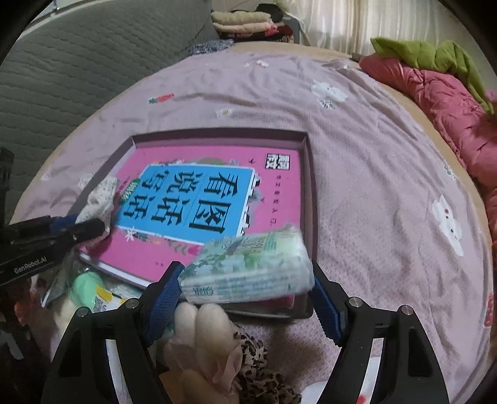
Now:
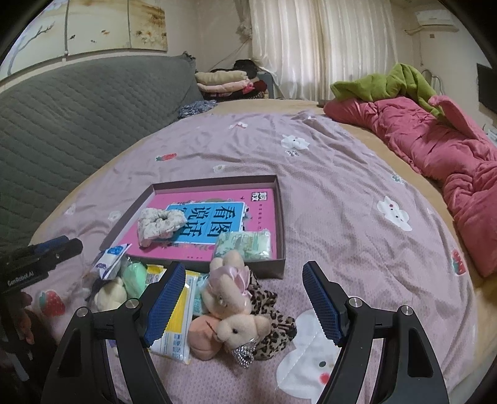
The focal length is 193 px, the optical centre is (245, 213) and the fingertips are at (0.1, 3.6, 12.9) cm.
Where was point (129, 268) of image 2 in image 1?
[78, 280]
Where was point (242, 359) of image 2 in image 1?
out of view
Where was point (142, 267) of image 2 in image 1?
[92, 281]
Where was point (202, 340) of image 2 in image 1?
out of view
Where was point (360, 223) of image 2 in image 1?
[415, 234]
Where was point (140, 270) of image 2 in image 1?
[89, 286]
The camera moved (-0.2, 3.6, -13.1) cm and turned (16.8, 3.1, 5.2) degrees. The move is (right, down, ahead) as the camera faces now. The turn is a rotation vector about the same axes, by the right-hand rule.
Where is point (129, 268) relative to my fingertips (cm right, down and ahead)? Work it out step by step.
Match in image 1: (78, 280)
Lens distortion: too large to triangulate
Depth by eye ≈ 21.8 cm
Right of the camera ≈ -15.6 cm
Down from the camera ≈ 7.4 cm
From the fingertips = (right, down, depth) - fingertips = (-15.6, 7.4, 21.8) - (0.1, 3.6, 12.9) = (-15.7, 3.8, 8.9) cm
Between the fingers? no
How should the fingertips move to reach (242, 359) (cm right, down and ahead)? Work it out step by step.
Match in image 1: out of view, so can't triangulate
Depth by eye ≈ 13.2 cm
Right of the camera ≈ -0.3 cm
Down from the camera ≈ 12.7 cm
From the fingertips = (right, down, depth) - fingertips = (-0.3, 12.7, 13.2) - (0.1, 3.6, 12.9) = (-0.4, 9.1, 0.3) cm
Between the fingers? no
